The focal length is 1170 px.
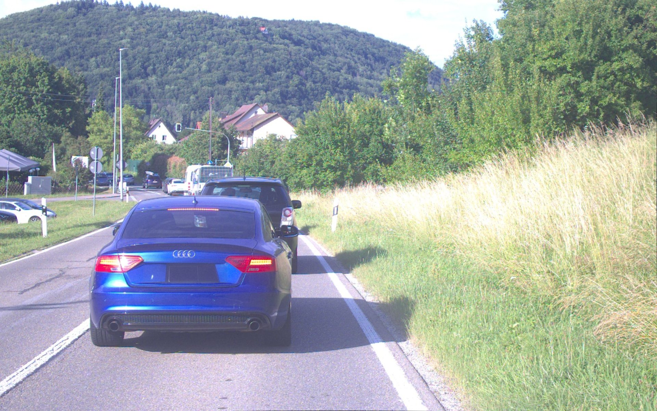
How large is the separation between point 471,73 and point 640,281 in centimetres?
2850

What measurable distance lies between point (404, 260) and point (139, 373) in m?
11.1

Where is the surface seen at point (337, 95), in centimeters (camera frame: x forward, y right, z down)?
(7406, 70, -665)

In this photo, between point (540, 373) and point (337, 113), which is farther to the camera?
point (337, 113)

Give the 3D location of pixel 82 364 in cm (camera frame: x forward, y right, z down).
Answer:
(983, -205, 136)

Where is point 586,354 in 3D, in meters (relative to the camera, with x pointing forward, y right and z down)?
(8.64, 1.92, 1.12)

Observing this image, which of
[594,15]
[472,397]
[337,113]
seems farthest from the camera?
[337,113]

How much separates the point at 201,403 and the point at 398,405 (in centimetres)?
138

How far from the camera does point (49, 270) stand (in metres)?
19.5

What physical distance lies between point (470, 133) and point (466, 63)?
28.6 feet

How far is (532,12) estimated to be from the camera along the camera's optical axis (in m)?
40.6

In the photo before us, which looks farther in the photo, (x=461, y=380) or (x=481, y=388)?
(x=461, y=380)

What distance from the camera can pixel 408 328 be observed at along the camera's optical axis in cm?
1238

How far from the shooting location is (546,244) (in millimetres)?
14910

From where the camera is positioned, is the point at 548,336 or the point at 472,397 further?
the point at 548,336

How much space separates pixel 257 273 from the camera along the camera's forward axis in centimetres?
994

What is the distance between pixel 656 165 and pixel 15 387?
13402mm

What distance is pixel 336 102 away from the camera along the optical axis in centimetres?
7380

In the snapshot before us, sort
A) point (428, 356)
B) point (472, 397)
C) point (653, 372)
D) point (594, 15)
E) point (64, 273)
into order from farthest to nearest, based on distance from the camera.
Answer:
point (594, 15)
point (64, 273)
point (428, 356)
point (472, 397)
point (653, 372)

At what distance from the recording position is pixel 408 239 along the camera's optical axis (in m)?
25.9

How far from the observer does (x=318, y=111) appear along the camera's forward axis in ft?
246

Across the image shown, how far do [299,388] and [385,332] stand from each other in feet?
11.4

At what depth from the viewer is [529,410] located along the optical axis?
7199 mm
